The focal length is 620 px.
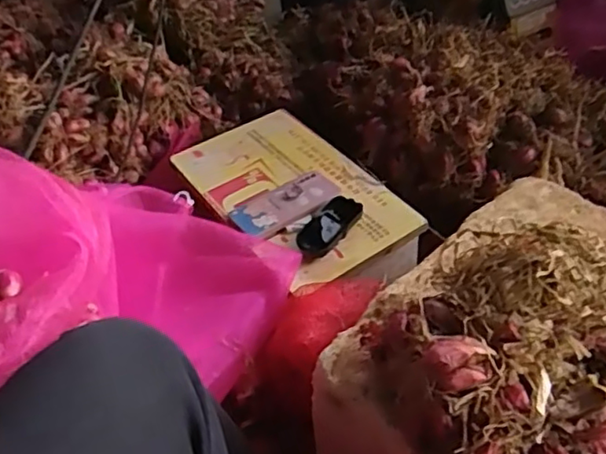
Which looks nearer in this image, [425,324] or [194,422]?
[194,422]

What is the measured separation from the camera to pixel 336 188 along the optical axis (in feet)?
3.158

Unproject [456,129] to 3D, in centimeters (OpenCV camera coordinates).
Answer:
(25.4, -16.1, 100.8)

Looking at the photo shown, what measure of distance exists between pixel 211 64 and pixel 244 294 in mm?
694

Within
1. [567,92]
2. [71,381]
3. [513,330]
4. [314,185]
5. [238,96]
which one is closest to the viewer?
[71,381]

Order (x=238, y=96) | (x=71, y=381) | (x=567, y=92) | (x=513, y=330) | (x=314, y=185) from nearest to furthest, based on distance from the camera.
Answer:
(x=71, y=381)
(x=513, y=330)
(x=314, y=185)
(x=567, y=92)
(x=238, y=96)

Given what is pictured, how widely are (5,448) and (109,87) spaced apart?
0.889 metres

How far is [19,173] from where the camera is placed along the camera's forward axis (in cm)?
40.9

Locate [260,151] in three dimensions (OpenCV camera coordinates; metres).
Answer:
(-0.074, -0.133, 1.083)

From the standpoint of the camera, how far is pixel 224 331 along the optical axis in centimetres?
77.2

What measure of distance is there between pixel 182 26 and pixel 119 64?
10.75 inches

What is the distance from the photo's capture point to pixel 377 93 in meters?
1.107

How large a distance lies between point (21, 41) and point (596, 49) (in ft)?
4.761

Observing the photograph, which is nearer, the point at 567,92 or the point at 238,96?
the point at 567,92

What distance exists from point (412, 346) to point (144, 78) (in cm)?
82.5

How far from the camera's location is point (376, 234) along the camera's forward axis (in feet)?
2.985

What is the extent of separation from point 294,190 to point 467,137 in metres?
0.301

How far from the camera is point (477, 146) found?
3.370 ft

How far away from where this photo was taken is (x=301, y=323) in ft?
2.317

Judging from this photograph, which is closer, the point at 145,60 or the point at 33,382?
the point at 33,382

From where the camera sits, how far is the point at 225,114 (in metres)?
1.282

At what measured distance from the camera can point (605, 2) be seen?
171.8 centimetres

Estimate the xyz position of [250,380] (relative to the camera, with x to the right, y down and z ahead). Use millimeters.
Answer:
(-67, 197, 795)
